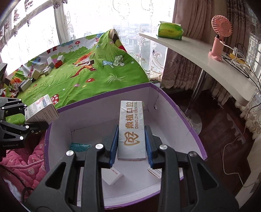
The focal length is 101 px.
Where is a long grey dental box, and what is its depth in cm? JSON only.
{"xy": [131, 129], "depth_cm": 11.0}
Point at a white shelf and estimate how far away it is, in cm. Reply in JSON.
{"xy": [204, 54], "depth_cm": 27.7}
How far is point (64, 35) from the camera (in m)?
0.53
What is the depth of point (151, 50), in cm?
81.7
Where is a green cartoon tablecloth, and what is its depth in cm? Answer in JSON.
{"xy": [84, 78], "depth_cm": 33.6}
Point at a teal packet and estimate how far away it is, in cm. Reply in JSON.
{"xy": [79, 147], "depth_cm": 23.4}
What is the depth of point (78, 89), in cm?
29.2
